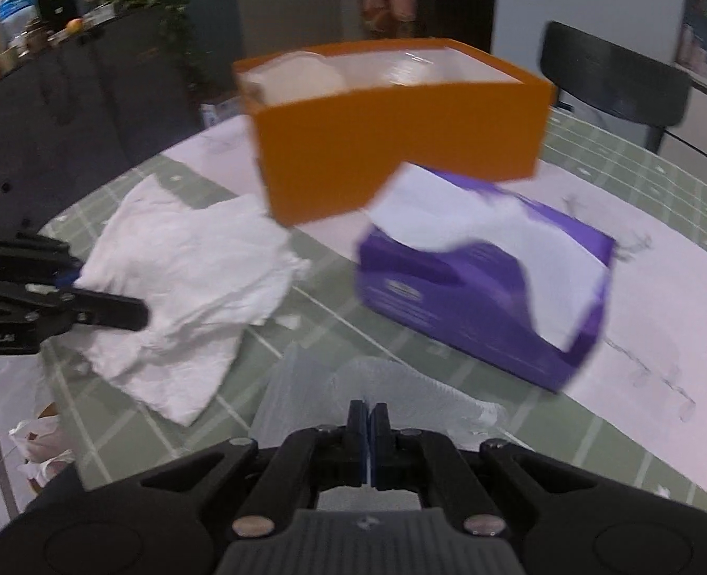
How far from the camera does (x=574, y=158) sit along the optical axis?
44.5 cm

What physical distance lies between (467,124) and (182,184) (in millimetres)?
326

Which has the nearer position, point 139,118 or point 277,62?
point 277,62

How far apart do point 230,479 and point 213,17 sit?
237.6 centimetres

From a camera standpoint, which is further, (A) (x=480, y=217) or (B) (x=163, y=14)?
(B) (x=163, y=14)

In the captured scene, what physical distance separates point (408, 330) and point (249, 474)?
202 mm

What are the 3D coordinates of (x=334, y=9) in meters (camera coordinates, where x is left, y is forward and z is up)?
(0.155, 2.211, 1.916)

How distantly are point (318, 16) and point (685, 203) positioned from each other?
100.50 inches

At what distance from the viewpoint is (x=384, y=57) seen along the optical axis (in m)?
0.46

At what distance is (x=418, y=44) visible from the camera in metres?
0.46

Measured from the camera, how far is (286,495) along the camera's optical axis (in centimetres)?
6.2

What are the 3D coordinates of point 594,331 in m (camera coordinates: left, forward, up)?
(-0.125, 0.177, -0.021)

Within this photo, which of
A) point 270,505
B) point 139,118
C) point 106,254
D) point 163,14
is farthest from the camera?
point 139,118

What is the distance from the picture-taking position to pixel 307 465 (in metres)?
0.08

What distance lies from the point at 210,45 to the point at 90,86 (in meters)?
0.81

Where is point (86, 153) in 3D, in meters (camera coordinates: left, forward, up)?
(1.196, 1.395, 0.624)

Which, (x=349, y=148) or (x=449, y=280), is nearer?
(x=449, y=280)

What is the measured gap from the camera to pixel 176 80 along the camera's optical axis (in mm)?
1530

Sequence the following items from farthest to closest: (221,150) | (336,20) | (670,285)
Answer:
(336,20), (221,150), (670,285)

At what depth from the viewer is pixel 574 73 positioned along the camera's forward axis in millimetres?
772

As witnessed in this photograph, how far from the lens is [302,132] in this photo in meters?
0.29

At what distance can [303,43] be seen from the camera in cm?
222.0

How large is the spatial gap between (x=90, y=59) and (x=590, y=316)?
1867 millimetres
